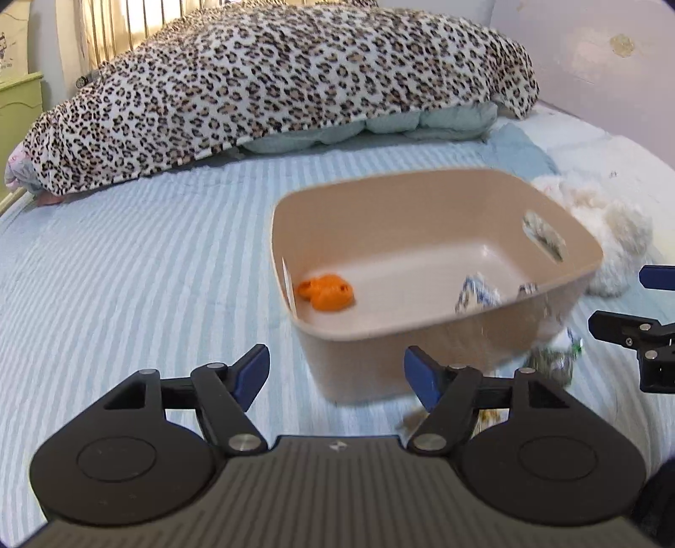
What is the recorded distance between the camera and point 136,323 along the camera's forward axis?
0.312 m

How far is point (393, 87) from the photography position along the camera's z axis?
60.5 centimetres

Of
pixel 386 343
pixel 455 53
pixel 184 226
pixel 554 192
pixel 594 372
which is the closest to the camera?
pixel 386 343

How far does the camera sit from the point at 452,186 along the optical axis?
1.146 ft

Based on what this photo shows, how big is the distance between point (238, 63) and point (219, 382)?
662 mm

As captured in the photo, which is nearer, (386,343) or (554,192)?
(386,343)

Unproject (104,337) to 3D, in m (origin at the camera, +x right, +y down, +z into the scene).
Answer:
(-0.279, 0.076, 0.294)

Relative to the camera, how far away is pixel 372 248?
37.7 cm

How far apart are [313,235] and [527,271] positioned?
0.863 feet

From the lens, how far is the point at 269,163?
63.6 cm

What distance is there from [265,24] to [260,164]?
33.8 cm

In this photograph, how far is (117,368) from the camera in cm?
26.6

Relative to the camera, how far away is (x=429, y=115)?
688 millimetres

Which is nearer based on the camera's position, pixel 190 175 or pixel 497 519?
pixel 497 519

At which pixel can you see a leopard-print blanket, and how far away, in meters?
(274, 92), 0.568 meters

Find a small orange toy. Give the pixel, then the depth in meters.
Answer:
(327,291), 0.332 meters

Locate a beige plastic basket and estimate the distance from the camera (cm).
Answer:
[443, 324], 17.7 cm

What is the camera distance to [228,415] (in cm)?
6.9

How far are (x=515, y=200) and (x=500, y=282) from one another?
0.104 m

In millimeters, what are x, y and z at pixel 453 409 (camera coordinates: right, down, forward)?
(30, 35, 72)
